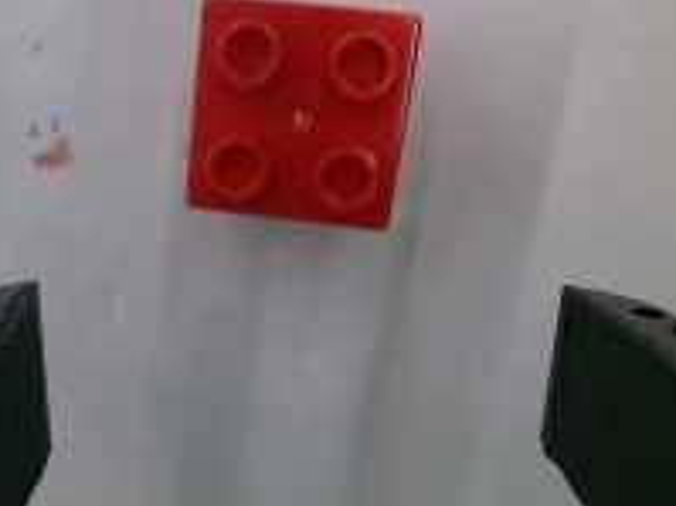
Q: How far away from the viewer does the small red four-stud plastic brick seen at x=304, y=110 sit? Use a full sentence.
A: From the lens, the small red four-stud plastic brick seen at x=304, y=110 is about 0.111 m away.
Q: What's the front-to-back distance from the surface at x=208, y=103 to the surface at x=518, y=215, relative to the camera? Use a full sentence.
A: The extra depth of the surface at x=518, y=215 over the surface at x=208, y=103 is 0.045 m.
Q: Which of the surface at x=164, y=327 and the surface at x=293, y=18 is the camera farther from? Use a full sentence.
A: Ranking the surface at x=164, y=327 and the surface at x=293, y=18 by depth, the farther comes out as the surface at x=164, y=327.
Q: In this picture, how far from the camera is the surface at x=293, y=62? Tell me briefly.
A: The surface at x=293, y=62 is at a depth of 0.108 m.
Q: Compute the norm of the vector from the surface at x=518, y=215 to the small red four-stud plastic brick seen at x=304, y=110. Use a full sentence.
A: The small red four-stud plastic brick seen at x=304, y=110 lies at a distance from the surface at x=518, y=215 of about 0.060 m.
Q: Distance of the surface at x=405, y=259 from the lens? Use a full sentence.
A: In this image, the depth of the surface at x=405, y=259 is roughly 0.154 m.
